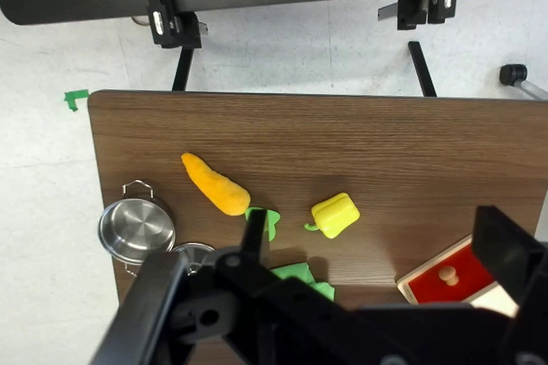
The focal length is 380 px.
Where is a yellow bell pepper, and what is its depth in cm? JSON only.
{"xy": [335, 215], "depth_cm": 50.2}
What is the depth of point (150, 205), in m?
0.52
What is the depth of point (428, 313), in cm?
9.4
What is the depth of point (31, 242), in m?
1.38
